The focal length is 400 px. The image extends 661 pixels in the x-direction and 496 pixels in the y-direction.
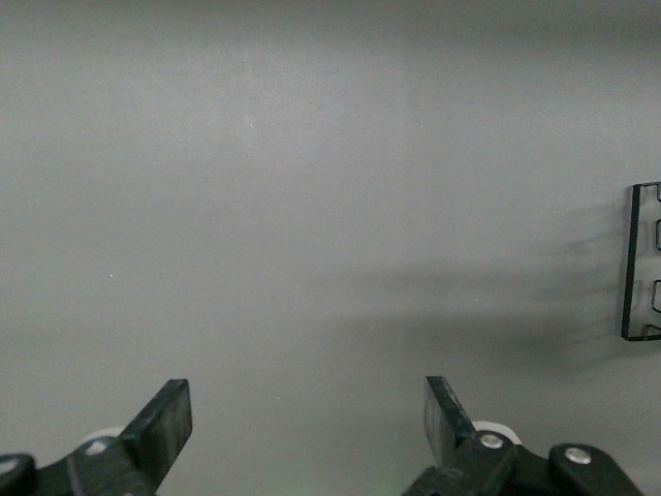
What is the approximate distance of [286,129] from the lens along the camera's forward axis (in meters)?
0.538

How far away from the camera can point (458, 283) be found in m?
0.573

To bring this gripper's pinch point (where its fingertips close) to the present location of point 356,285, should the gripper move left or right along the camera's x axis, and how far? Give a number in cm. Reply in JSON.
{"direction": "right", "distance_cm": 4.4}

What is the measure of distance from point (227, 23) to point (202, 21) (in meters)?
0.032

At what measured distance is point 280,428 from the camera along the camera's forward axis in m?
0.623

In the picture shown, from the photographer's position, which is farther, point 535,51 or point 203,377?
point 203,377

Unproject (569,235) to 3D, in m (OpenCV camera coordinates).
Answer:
(0.330, -0.024, 0.557)

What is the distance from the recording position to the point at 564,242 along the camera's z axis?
22.01 inches

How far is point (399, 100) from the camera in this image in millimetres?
528

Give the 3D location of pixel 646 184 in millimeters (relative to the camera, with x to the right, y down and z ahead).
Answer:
(425, -93, 539)

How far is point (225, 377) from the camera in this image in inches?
23.99

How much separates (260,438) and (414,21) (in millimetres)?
640

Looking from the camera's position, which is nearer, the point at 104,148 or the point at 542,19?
the point at 542,19

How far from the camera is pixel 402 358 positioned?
597mm

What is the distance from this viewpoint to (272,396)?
0.614 meters

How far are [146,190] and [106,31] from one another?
209 mm

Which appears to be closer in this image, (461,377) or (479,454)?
(479,454)

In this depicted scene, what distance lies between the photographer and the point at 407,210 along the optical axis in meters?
0.555

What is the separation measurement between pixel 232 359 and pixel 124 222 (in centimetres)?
25.3

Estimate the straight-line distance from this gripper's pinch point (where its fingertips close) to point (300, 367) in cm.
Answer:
45.5

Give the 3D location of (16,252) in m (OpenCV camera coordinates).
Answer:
(-0.464, 0.000, 0.579)

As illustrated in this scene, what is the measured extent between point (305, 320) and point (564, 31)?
517mm

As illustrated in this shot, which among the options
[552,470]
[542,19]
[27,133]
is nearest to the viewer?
[552,470]

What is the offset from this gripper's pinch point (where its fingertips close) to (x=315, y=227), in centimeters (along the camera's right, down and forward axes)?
(-1.5, -9.7, 39.8)

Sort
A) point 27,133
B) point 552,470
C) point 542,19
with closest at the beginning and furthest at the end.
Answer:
point 552,470
point 542,19
point 27,133

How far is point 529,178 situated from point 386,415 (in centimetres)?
40.5

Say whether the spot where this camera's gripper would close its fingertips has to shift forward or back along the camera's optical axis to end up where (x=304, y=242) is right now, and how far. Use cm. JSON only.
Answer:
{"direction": "forward", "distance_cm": 40.3}
